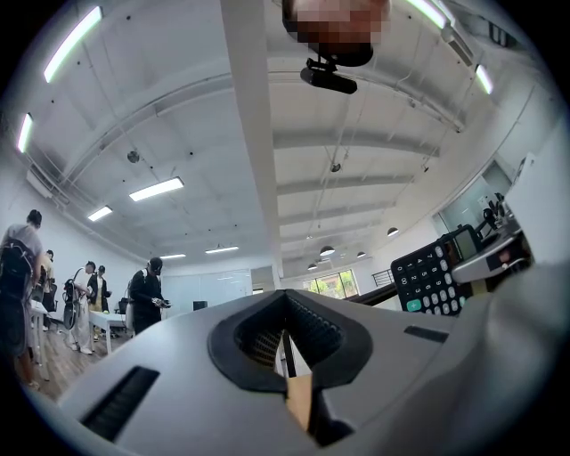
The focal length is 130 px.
From the camera, how far is the surface at (289, 264) in metres? Reply in plain English.

In camera coordinates, the surface at (289, 264) has a depth of 7.34 m.

From the camera, how far is the surface at (296, 111) in metres? Reply in plain English.

In camera coordinates, the surface at (296, 111) has a depth of 1.93 m.

From the camera, how far is the surface at (165, 240) in metres? Reply in plain English.

In camera coordinates, the surface at (165, 240) has a depth of 4.69 m.

From the camera, how far is the surface at (207, 162) in metres? Reply in plain English.

In camera coordinates, the surface at (207, 162) has a depth of 2.49 m.

From the camera, how far is the surface at (220, 280) in metres? Reply in plain English.

In camera coordinates, the surface at (220, 280) has a depth of 5.25 m.

From the camera, how far is the surface at (300, 106) in metres? Reply in plain English.

In camera coordinates, the surface at (300, 106) has a depth of 1.85 m.

